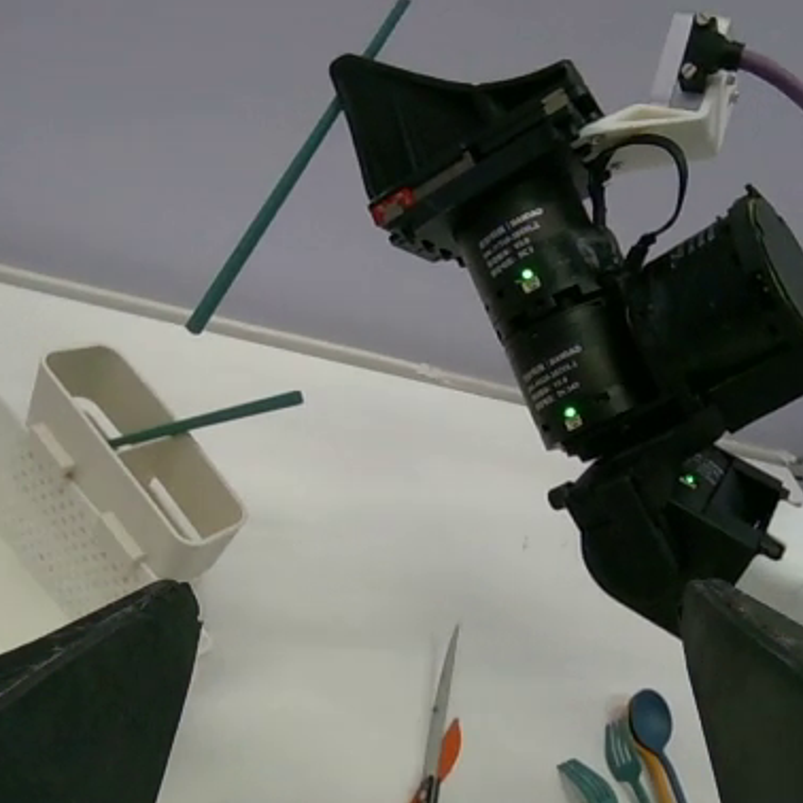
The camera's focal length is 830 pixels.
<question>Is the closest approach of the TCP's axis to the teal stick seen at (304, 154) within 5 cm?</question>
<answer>No</answer>
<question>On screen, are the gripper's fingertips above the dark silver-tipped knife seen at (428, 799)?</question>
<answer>Yes</answer>
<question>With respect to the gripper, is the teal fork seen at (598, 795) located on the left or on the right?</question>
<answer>Right</answer>
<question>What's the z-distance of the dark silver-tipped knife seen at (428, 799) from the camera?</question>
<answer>49.4 cm</answer>
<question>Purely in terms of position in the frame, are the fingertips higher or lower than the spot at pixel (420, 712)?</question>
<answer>Higher</answer>
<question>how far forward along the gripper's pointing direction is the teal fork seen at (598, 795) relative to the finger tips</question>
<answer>11.4 cm</answer>
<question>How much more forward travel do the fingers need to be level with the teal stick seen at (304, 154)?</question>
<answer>28.2 cm</answer>
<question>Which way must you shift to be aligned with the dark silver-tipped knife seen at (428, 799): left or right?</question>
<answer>Left</answer>
